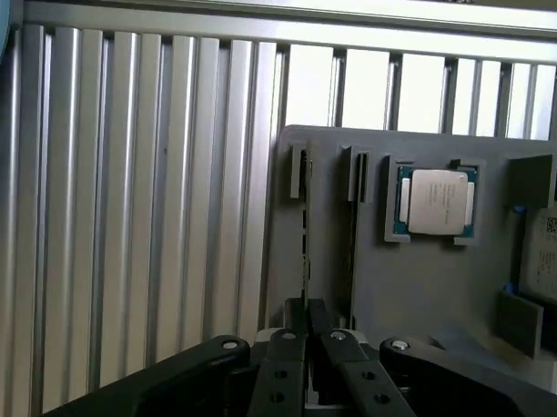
Distance, the ribbed metal table seen at (124, 220) to the gray tray seen at (423, 292)?
A: 32.1 in B: 20.7 in C: 13.3 in D: 8.6 in
D: 8.6 in
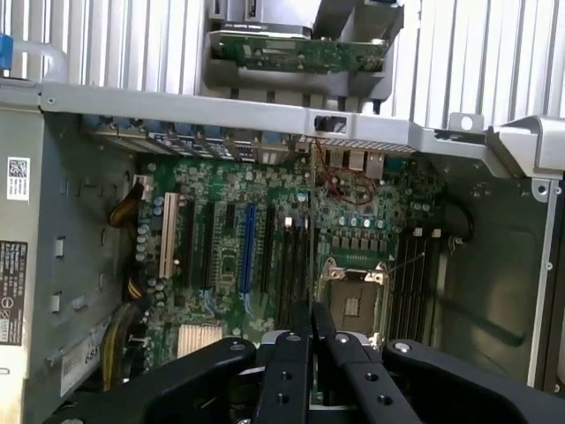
Distance, the motherboard seen at (264, 257) to the point at (35, 84)?
A: 4.5 in B: 20.1 in C: 9.5 in
C: 9.5 in
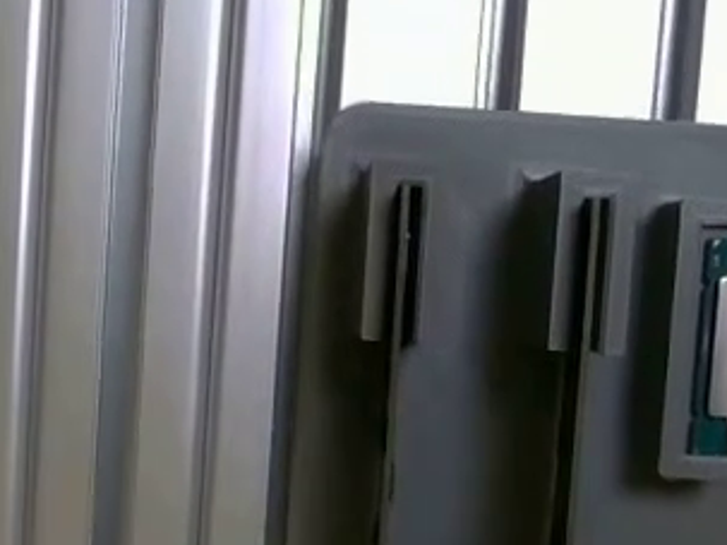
Distance, the point at (658, 452) to the point at (481, 99)?
A: 1.0 in B: 1.5 in C: 3.4 in D: 2.3 in
C: 3.4 in
